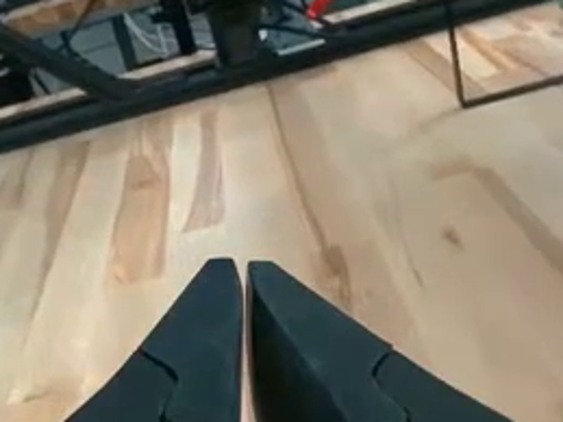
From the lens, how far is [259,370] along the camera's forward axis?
0.095 meters

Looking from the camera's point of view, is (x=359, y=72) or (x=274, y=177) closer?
(x=274, y=177)

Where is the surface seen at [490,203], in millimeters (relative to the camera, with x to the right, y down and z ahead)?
(122, -5, 442)

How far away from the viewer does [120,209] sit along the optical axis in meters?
0.554

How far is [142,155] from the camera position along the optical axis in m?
0.644

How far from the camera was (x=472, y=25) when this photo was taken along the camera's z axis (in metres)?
0.747

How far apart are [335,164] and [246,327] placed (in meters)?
0.449

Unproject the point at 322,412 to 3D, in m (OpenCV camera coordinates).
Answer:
(0.004, 0.020, 0.073)

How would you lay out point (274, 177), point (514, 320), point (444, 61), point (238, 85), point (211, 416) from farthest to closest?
1. point (238, 85)
2. point (444, 61)
3. point (274, 177)
4. point (514, 320)
5. point (211, 416)

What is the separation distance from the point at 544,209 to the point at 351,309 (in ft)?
0.432

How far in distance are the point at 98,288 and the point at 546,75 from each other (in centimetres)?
38.7

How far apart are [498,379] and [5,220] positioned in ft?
1.401

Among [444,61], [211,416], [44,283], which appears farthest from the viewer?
[444,61]

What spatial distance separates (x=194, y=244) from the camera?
0.479 meters

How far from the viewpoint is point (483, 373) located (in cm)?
32.5

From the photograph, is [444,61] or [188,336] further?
[444,61]

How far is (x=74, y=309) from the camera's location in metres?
0.439

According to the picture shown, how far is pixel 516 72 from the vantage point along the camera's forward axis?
0.605m

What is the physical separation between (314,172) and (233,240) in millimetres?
93

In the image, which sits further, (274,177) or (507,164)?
(274,177)

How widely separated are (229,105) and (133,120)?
0.110 meters

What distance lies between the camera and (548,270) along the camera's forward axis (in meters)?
0.375

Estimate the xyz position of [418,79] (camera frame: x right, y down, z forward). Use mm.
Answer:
(119, -118, 646)
